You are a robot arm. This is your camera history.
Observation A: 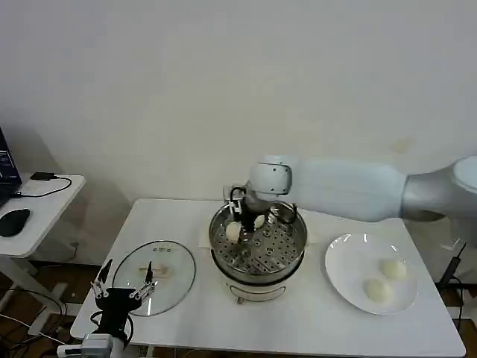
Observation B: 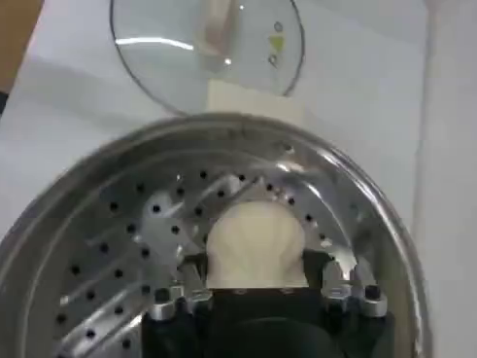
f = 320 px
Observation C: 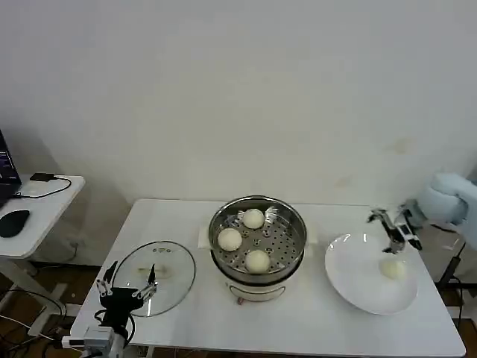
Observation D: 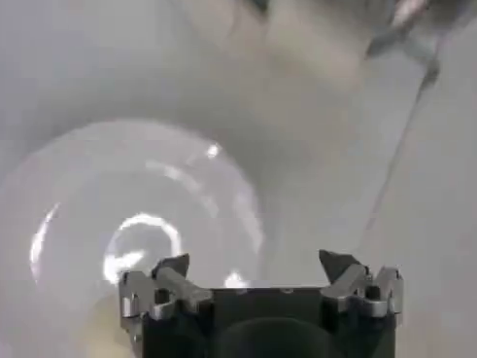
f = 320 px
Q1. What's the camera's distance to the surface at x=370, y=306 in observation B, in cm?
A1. Roughly 12.5 cm from the viewpoint.

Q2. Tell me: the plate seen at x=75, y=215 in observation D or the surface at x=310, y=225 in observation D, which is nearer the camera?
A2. It looks like the plate seen at x=75, y=215 in observation D is nearer.

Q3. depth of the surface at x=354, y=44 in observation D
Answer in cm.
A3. Somewhere near 22.9 cm.

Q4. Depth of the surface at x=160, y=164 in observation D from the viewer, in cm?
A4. Maybe 36.9 cm.

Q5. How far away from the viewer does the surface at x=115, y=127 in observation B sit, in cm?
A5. 41.5 cm.

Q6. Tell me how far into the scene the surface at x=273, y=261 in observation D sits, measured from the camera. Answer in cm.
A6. 45.1 cm, roughly.

